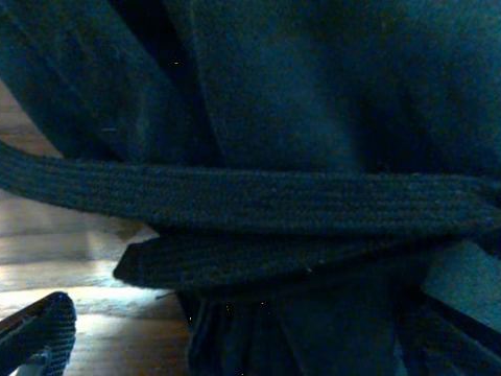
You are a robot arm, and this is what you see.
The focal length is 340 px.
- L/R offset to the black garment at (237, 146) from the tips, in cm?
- right by 0.3 cm
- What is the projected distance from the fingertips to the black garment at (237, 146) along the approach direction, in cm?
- 1.5 cm
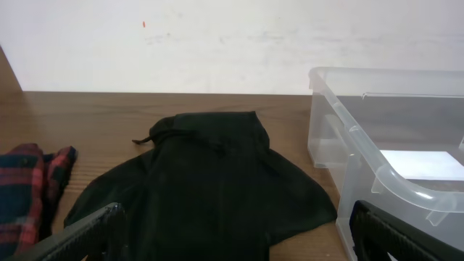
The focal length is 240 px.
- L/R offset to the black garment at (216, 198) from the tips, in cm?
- left by 2.0 cm
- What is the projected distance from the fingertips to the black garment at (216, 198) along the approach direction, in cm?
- 14.9 cm
